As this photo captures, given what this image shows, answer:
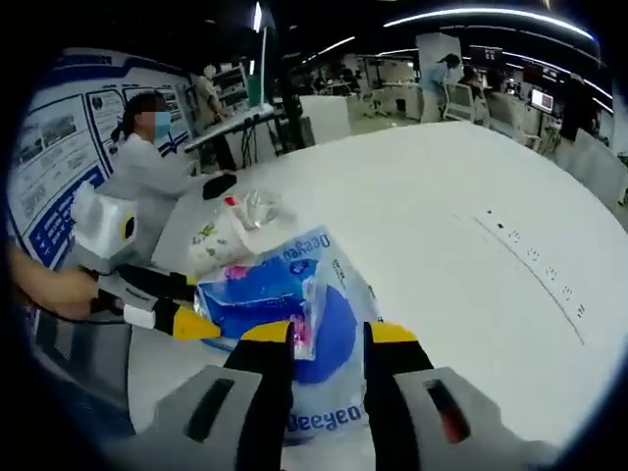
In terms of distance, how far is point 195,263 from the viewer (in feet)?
0.77

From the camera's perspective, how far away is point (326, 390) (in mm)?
128

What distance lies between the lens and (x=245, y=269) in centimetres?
22.8

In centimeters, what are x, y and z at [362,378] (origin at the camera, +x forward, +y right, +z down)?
(13.3, 3.1, 11.9)

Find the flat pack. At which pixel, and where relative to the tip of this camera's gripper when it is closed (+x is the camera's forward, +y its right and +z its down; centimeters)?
(329,392), offset (-0.2, -0.7, 7.3)

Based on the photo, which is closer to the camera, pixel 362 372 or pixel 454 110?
pixel 362 372

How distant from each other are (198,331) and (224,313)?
43mm

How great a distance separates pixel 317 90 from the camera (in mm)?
4091

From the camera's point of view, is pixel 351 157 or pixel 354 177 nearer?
pixel 354 177

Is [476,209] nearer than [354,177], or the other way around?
[476,209]

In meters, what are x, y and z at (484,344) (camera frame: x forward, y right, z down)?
(0.128, 0.151, 0.108)

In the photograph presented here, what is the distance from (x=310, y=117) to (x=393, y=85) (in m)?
3.33

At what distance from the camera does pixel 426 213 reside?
0.28 m

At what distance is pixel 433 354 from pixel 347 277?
0.386 ft

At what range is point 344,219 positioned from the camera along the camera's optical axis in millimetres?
303

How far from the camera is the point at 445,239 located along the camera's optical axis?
236mm

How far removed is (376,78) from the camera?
379.8cm

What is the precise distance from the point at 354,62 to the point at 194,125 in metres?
3.87
